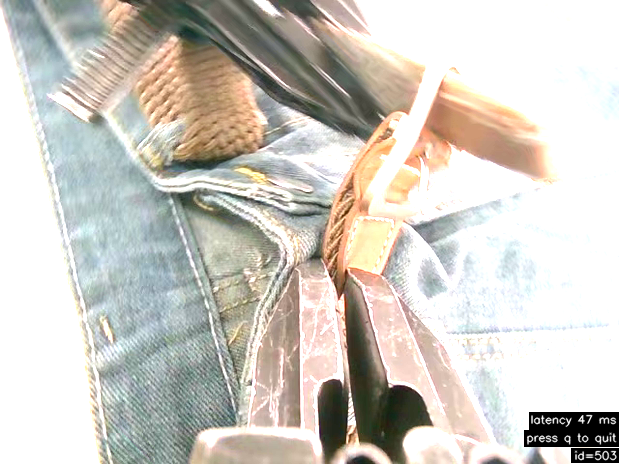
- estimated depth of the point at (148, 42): 104 millimeters
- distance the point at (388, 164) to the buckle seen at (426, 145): 13 millimeters
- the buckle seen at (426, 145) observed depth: 93 millimeters
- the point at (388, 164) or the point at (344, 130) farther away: The point at (344, 130)
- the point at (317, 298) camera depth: 77 millimeters
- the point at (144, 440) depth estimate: 109 millimeters
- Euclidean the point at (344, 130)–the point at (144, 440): 106 millimeters
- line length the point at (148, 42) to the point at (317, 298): 85 millimeters
